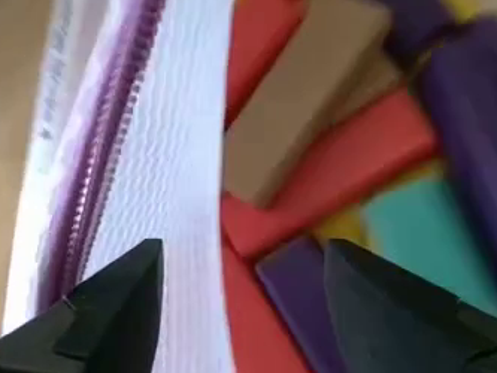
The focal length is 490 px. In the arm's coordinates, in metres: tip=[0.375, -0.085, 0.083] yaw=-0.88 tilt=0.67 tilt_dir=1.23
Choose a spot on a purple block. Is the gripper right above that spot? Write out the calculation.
Purple block: pixel (290, 270)
Spot straight below the gripper: (300, 271)
Offset right in the picture ≈ -0.004 m
Offset up in the picture ≈ 0.000 m
Picture right, in the arm's axes = (cos(yaw), sin(yaw)) = (cos(-0.88), sin(-0.88)) = (0.637, -0.771)
Picture up, in the arm's axes = (-sin(yaw), cos(yaw)) = (0.771, 0.637)
Move = offset right × picture right + offset up × picture up = -0.004 × (0.637, -0.771) + 0.000 × (0.771, 0.637) = (-0.003, 0.003) m
Target = tip + move = (0.375, -0.085) + (-0.003, 0.003) = (0.372, -0.082) m
Length of the move = √((-0.003)² + 0.003²) = 0.004 m
Lined up (within 0.02 m)? 0.004 < 0.02, so yes
